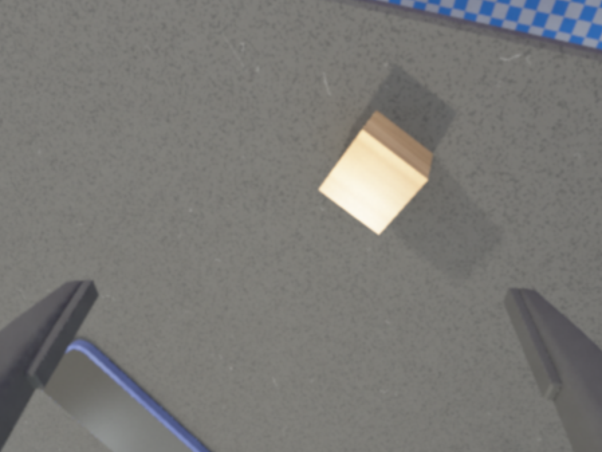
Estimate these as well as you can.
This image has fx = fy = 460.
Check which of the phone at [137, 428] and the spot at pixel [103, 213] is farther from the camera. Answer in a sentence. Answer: Looking at the phone at [137, 428] and the spot at pixel [103, 213], the one further back is the phone at [137, 428].
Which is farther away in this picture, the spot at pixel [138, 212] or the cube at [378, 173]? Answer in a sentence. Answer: Out of the spot at pixel [138, 212] and the cube at [378, 173], the one further from the camera is the spot at pixel [138, 212].
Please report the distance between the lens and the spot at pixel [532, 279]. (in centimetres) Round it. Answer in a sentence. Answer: Relative to the camera, the spot at pixel [532, 279] sits at a depth of 19 centimeters.
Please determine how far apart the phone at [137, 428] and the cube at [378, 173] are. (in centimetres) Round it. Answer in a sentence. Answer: The vector from the phone at [137, 428] to the cube at [378, 173] has a length of 28 centimeters.
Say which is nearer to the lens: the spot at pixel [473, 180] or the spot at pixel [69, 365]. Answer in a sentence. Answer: Out of the spot at pixel [473, 180] and the spot at pixel [69, 365], closest to the camera is the spot at pixel [473, 180].
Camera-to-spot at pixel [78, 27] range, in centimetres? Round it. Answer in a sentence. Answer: From where the picture was taken, the spot at pixel [78, 27] is about 21 centimeters away.
